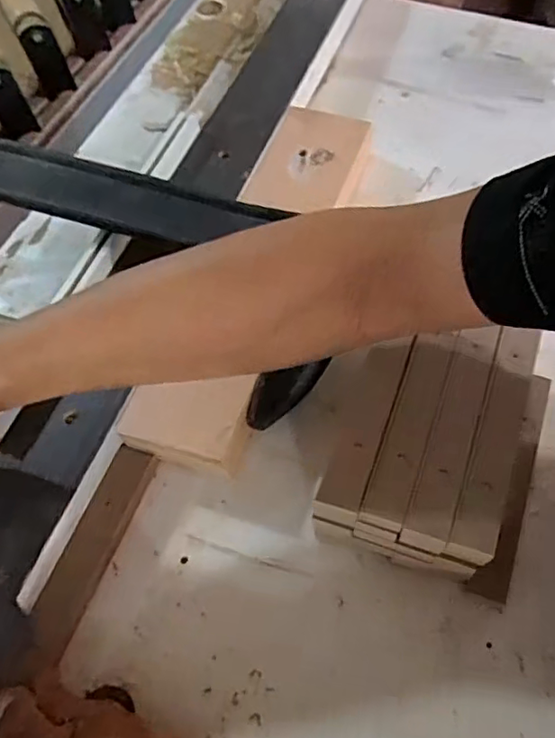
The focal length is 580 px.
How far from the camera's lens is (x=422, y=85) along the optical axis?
2.146 ft

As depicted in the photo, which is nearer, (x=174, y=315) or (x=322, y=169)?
(x=174, y=315)

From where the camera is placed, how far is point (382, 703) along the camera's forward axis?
1.110 ft

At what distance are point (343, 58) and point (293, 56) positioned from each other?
58mm

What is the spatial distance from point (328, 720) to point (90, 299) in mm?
283

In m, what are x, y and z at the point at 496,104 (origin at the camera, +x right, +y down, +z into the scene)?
(0.247, -0.291, 0.629)

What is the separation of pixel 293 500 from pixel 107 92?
3.247 feet

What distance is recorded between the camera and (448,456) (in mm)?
334

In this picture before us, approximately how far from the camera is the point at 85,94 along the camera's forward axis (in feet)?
3.680

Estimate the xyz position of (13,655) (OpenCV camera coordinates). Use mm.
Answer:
(-150, 169, 355)

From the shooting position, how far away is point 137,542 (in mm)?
411

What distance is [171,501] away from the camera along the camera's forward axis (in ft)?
1.387

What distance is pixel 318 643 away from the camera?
1.183 ft

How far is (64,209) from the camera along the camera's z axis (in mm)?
495

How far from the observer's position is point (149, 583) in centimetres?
39.5

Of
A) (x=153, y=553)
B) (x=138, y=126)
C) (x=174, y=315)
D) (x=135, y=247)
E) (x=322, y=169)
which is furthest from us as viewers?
(x=138, y=126)

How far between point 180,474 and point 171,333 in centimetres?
14.5

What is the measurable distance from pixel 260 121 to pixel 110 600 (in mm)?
473

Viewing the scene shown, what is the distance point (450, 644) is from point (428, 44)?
0.654 metres

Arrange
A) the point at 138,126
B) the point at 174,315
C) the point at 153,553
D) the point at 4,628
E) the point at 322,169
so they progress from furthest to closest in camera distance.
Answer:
1. the point at 138,126
2. the point at 322,169
3. the point at 153,553
4. the point at 4,628
5. the point at 174,315

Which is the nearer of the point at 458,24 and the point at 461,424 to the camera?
the point at 461,424

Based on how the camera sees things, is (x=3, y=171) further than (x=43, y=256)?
No

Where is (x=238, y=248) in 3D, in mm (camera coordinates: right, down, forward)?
(-18, -63, 322)
